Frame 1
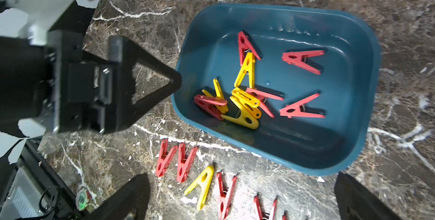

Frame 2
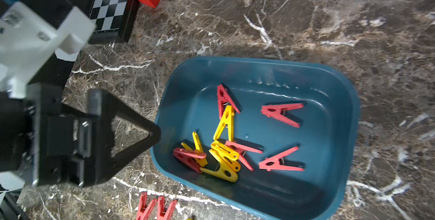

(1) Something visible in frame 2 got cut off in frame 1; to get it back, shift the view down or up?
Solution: up
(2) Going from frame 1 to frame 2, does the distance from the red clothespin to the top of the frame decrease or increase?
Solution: increase
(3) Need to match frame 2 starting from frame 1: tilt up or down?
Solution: up
